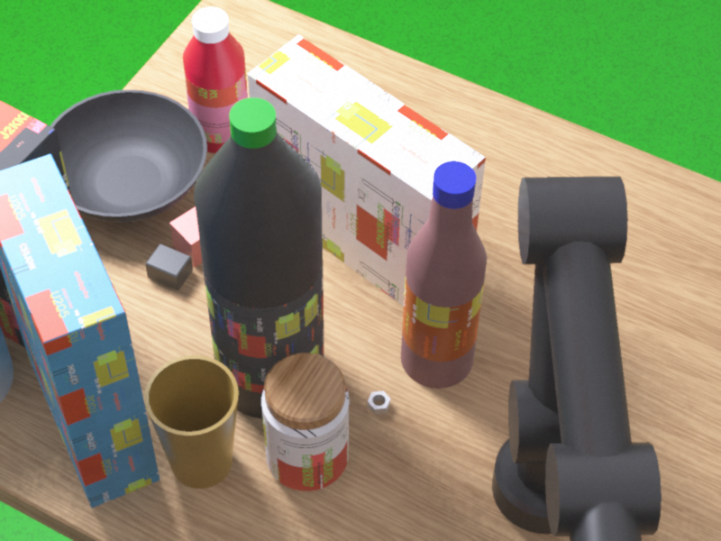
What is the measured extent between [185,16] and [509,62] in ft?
1.895

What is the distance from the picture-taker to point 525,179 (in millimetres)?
978

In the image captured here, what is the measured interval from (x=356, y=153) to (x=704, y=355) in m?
0.338

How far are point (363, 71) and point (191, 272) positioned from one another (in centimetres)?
28.0

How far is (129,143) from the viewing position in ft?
4.398

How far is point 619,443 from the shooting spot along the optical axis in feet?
3.098

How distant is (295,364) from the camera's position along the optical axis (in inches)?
42.62

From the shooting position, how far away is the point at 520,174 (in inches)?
52.47

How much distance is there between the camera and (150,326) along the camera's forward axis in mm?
1230

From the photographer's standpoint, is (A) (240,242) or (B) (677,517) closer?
(A) (240,242)

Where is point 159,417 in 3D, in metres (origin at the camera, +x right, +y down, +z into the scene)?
(-0.150, 0.110, 1.107)

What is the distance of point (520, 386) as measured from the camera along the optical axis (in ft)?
3.428

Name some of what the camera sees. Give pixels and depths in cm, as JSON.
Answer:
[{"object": "box", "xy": [74, 332], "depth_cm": 95.1}, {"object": "jar", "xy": [305, 421], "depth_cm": 105.6}]

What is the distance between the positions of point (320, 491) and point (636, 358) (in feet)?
0.942

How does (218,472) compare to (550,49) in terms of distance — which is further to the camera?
(550,49)

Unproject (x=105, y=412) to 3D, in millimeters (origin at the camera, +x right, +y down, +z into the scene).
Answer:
(-179, 100, 1038)

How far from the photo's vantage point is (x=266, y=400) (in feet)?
3.509

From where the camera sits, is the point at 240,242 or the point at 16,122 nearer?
the point at 240,242
